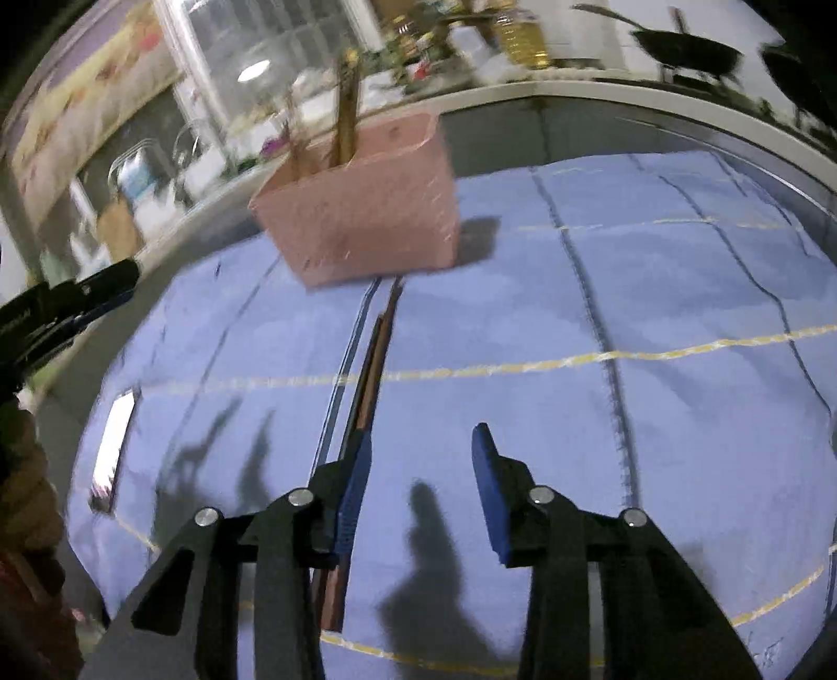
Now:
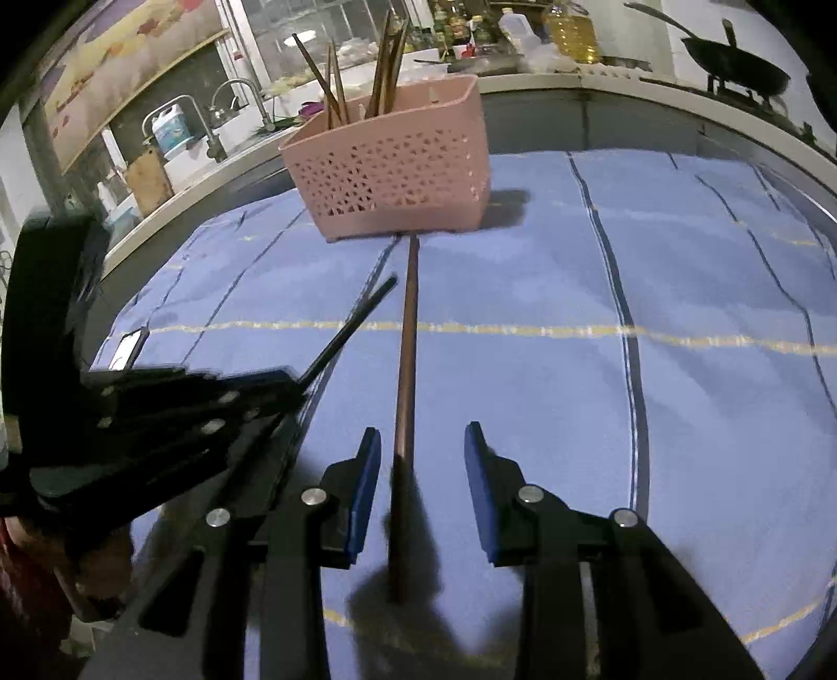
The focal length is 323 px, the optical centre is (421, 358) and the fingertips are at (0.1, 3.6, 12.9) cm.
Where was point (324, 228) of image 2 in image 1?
[303, 276]
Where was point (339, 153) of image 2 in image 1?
[310, 204]
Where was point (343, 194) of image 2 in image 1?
[318, 244]
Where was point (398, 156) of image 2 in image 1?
[369, 203]
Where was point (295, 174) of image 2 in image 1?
[267, 229]
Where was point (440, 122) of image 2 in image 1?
[406, 167]
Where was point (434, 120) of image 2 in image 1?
[401, 165]
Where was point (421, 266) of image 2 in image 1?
[401, 310]
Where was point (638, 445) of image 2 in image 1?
[628, 463]
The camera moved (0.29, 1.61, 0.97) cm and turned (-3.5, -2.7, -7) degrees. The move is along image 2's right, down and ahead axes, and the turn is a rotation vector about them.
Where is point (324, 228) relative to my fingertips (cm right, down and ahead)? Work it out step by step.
In image 1: (303, 276)
Lens distortion: too large to triangulate
Depth by eye ≈ 27.3 cm
Right of the camera ≈ -9.0 cm
Down from the camera ≈ -12.1 cm
From the fingertips = (right, down, depth) - fingertips = (-9.0, -12.1, 27.3) - (0.1, 3.6, 12.9) = (-9.1, -15.7, 14.4) cm
If I closed now, would that point be between the fingertips? no
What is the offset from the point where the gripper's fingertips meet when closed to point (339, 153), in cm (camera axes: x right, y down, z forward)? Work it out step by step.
In image 1: (310, 204)
Lens distortion: too large to triangulate
Depth by eye ≈ 20.5 cm
Right of the camera ≈ -6.3 cm
Down from the camera ≈ -15.7 cm
From the fingertips = (right, down, depth) - fingertips = (-6.3, -15.7, 20.5) - (0.1, 3.6, 12.9) = (-6.4, -19.3, 7.6) cm
If I closed now, would that point be between the fingertips? no
